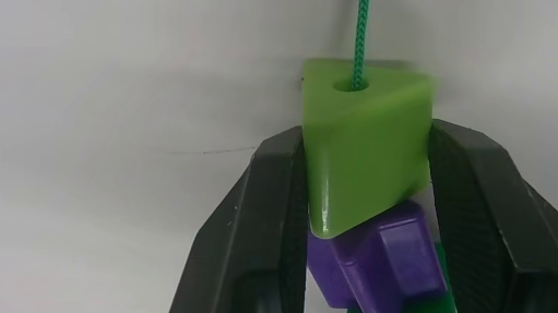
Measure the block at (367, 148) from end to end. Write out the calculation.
Real size ≈ 3.3 cm
Edges: (367, 68), (367, 219)
Size in the image = 219 - 68 = 151 px
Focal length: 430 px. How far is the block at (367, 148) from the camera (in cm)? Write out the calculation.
Distance from the camera = focal length * real size / size in the image = 430 * 3.3 / 151 = 9.4 cm
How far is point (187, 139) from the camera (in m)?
0.122
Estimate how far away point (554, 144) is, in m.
0.109
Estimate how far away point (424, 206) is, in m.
0.116
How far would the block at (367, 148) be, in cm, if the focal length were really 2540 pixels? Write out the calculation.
Distance from the camera = focal length * real size / size in the image = 2540 * 3.3 / 151 = 55.5 cm
